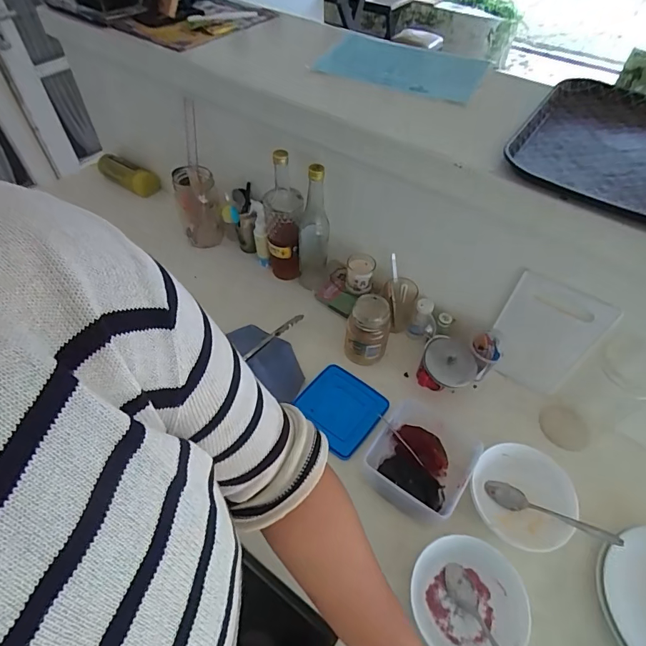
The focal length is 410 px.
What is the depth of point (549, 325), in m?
0.67
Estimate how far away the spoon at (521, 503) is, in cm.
59.4
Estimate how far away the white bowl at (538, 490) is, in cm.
60.9
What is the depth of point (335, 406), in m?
0.71
